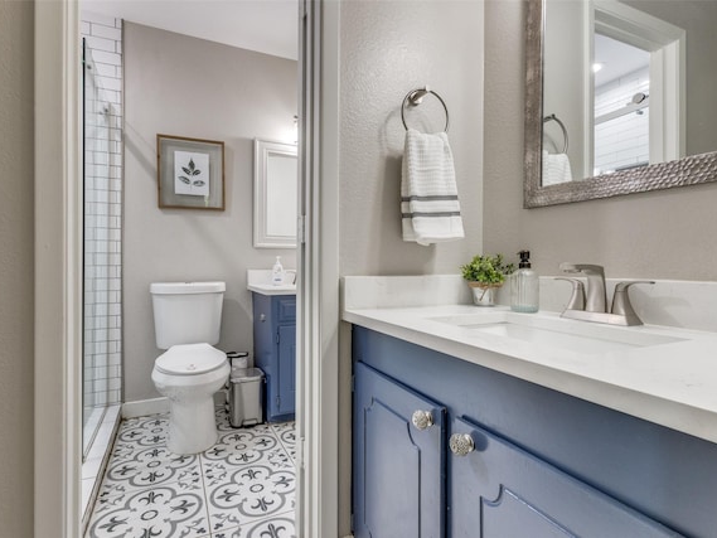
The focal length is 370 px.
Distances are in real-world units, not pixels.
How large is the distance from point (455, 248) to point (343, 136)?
565 mm

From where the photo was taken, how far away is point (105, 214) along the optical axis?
2.11m

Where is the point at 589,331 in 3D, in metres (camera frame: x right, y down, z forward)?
(0.59, 0.16, 0.96)

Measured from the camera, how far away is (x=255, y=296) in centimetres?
246

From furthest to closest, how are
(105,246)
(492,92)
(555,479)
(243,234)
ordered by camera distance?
(243,234)
(105,246)
(492,92)
(555,479)

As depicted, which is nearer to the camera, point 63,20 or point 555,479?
point 555,479

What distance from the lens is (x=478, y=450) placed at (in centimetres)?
70

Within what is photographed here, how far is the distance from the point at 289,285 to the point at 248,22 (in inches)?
63.6

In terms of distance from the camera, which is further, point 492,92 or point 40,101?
point 492,92

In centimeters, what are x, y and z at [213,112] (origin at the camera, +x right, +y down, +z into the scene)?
(-96, -104, 243)

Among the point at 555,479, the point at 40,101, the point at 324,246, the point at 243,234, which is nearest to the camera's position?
the point at 555,479

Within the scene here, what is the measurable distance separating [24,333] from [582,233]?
143 cm

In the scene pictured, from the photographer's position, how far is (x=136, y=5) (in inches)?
80.7

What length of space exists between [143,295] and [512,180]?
2142mm

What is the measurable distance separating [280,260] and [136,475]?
56.4 inches

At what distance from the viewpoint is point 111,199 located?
2172mm

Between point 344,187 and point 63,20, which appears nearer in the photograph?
point 63,20

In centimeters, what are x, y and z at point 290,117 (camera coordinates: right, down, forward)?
(-49, -108, 264)

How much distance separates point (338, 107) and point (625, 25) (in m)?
0.82

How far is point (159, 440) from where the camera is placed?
1970 millimetres

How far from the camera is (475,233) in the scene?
4.60 ft

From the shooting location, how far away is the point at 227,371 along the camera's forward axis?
75.8 inches

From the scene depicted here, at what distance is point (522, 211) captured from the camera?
4.27 feet
